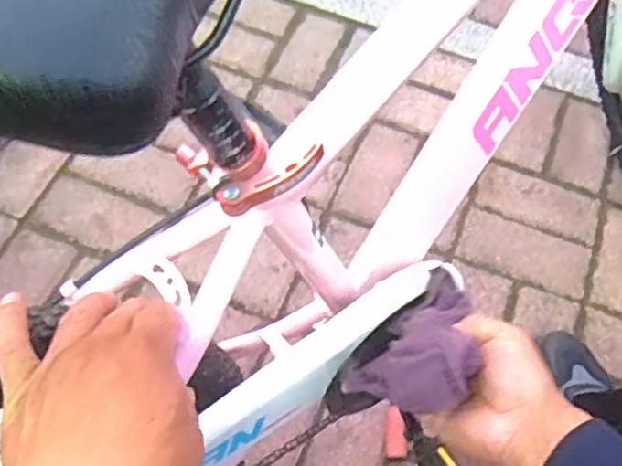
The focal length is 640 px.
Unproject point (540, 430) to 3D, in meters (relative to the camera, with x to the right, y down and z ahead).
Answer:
(0.156, 0.135, 0.434)

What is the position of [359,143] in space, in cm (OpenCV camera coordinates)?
(8.0, -14.6, 104.4)

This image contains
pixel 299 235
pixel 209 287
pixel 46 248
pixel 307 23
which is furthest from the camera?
pixel 307 23

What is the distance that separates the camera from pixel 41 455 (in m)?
0.277

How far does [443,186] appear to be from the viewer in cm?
54.4

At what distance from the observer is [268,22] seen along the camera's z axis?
1142mm

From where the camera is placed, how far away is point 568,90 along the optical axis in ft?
3.696

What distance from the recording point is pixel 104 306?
37.5 cm

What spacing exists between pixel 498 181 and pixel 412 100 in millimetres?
197

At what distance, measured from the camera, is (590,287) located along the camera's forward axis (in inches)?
36.85

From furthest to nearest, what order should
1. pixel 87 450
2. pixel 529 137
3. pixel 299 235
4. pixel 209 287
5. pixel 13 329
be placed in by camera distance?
pixel 529 137 > pixel 299 235 > pixel 209 287 > pixel 13 329 > pixel 87 450

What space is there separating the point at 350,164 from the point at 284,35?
290mm

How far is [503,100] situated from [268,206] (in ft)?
0.727

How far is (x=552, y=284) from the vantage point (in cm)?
93.7

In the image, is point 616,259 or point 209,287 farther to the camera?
point 616,259

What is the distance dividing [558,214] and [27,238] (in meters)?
0.794

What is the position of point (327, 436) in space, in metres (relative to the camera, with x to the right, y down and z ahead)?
(0.021, 0.261, 0.816)

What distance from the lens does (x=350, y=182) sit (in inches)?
39.72

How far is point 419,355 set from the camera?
46.3 cm

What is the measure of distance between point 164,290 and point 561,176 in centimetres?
83.9

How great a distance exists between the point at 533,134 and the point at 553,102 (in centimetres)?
10.1

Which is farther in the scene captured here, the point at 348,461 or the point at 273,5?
the point at 273,5

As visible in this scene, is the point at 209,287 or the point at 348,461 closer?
the point at 209,287
